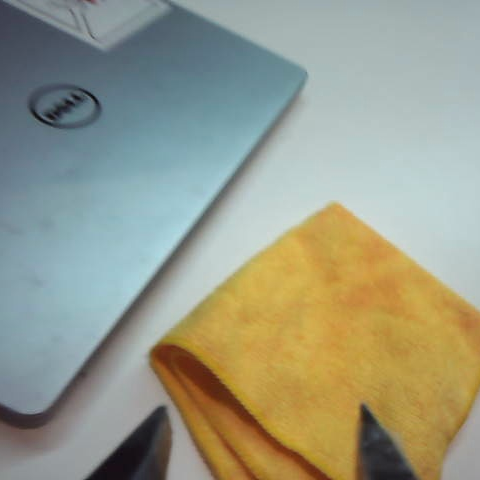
Operator question: how far should I jog the arm left/right and up/down to center on the white sticker in centimetres? Reply in plain English.

You point straight at the white sticker after moving 15.0 cm left and 5.7 cm up.

How much reach is still needed along the approach axis to get level with the laptop in centimetres? Reply in plain English.

The axial distance from the jaws to the laptop is 21.0 cm.

Which way should the end effector shift to line up with the laptop, left or right? Reply in plain English.

Compared with the jaws, the laptop is off to the left.

